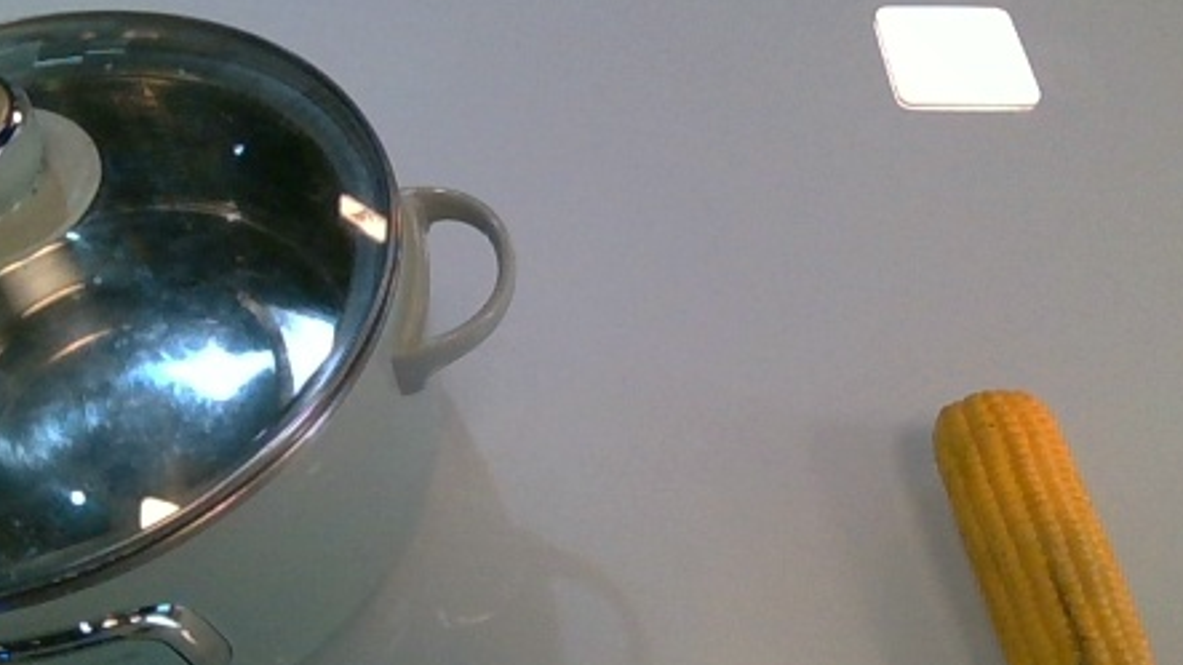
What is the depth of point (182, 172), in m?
0.406
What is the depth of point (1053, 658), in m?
0.364
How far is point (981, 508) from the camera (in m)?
0.402
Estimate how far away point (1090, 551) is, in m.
0.374
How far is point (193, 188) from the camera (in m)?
0.403
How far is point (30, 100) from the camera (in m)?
0.315
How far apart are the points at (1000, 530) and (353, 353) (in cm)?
25.0
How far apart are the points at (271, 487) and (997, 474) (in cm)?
27.2
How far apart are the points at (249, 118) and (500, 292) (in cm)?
13.0
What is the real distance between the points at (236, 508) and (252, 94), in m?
0.173
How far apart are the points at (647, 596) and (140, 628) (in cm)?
20.8
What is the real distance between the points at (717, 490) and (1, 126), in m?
0.313
